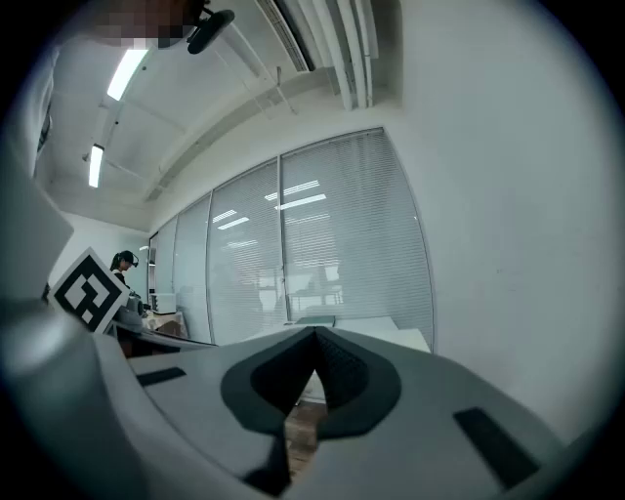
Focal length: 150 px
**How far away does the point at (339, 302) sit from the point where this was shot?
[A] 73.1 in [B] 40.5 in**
[B]

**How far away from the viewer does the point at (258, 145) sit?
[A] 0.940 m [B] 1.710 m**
[B]

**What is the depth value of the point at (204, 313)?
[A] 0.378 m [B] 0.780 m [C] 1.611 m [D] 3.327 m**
[C]

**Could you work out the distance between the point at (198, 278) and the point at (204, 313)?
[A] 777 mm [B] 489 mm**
[B]

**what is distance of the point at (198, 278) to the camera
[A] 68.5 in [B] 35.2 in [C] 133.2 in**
[A]

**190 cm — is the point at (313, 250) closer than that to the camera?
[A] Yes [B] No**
[A]

